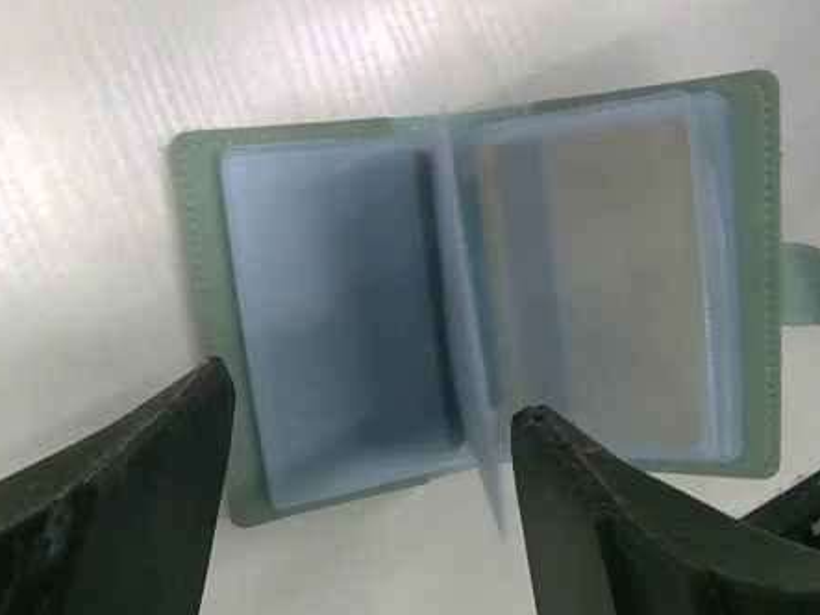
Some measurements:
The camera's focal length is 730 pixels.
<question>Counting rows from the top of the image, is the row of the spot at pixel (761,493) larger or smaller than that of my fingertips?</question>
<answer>larger</answer>
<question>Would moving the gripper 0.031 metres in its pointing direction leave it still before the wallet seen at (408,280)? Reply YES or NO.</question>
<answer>YES</answer>
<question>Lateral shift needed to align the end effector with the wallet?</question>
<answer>right: 0.01 metres</answer>
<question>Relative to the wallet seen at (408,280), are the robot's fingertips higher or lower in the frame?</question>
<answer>lower</answer>
